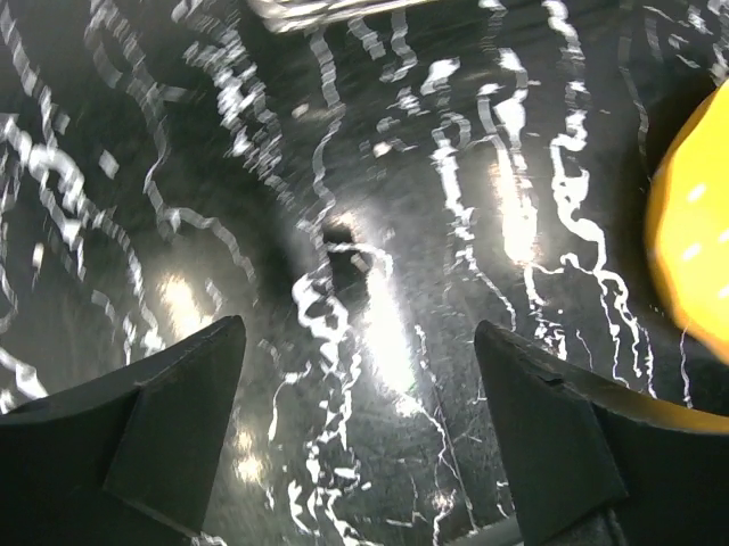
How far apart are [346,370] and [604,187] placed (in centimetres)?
19.5

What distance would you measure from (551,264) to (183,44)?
24.2 cm

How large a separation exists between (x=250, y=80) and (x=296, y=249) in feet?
0.303

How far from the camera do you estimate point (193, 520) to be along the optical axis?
0.357 ft

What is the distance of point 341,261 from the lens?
0.254 m

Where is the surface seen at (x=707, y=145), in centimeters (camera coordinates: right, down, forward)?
(19.6, -7.6, 25.1)

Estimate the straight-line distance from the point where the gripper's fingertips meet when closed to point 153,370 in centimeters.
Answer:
6.9

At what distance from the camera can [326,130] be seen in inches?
9.52

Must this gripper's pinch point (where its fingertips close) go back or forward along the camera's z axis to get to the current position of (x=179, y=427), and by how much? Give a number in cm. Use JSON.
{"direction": "back", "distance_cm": 4.9}

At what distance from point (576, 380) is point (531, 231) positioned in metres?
0.192

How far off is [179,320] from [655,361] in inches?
12.13

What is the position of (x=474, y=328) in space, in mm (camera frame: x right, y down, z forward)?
(67, 31, 274)

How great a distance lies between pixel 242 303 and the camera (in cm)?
24.7

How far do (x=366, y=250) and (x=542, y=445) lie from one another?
0.558 feet

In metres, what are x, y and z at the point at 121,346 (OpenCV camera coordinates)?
(-0.133, 0.038, 0.240)

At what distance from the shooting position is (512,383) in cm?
11.9

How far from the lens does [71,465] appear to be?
64 millimetres

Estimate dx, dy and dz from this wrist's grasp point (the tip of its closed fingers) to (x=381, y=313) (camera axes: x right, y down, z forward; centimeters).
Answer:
(1.1, 0.2, 11.3)

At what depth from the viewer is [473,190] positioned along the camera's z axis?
0.856ft

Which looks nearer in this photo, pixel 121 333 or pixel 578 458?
pixel 578 458

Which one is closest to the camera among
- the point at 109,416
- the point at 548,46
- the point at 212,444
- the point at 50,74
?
the point at 109,416

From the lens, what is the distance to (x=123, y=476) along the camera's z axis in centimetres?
7.7

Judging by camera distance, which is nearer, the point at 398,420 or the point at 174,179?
the point at 174,179

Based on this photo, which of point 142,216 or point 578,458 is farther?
point 142,216

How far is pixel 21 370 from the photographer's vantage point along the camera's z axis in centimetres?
23.3

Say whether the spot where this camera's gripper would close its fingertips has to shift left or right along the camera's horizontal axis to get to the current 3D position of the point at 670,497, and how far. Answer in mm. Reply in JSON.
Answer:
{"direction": "right", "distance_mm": 43}

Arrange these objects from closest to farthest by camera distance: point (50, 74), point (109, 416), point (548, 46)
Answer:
point (109, 416), point (50, 74), point (548, 46)
